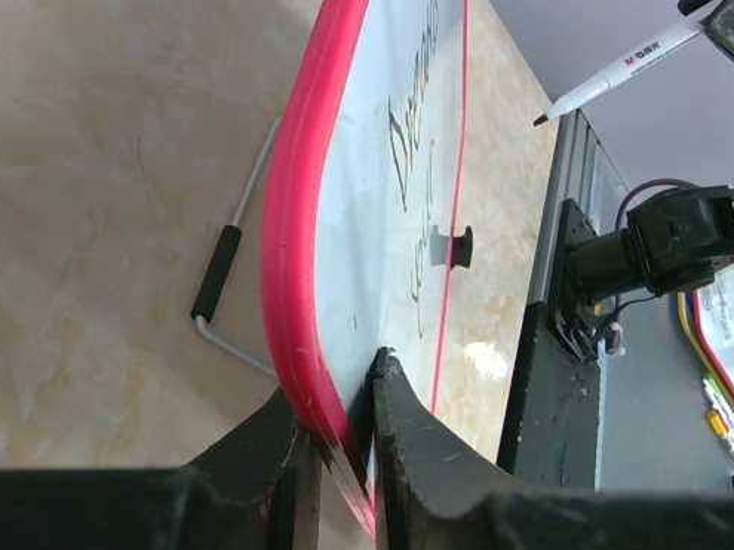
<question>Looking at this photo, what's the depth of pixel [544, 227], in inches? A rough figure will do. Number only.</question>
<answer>23</answer>
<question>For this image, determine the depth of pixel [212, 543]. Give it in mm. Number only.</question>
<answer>42</answer>
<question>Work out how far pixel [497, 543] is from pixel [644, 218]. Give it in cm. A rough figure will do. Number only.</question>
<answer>55</answer>
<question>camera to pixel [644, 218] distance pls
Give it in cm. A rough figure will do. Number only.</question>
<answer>53</answer>
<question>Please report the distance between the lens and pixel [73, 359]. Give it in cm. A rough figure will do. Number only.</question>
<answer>21</answer>
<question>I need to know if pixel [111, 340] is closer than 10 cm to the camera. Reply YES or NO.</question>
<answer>NO.</answer>
